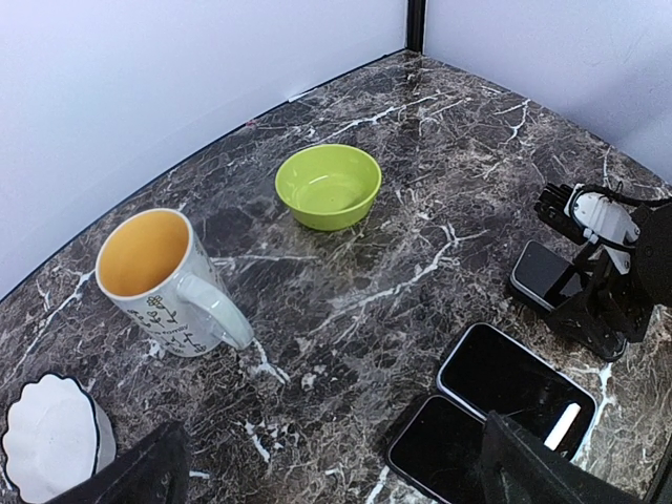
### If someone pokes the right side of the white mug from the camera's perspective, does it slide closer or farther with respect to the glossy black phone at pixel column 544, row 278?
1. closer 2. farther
2. farther

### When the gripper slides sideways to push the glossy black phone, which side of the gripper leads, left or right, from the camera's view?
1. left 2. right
2. right

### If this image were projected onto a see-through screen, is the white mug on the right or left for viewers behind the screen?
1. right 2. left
1. right

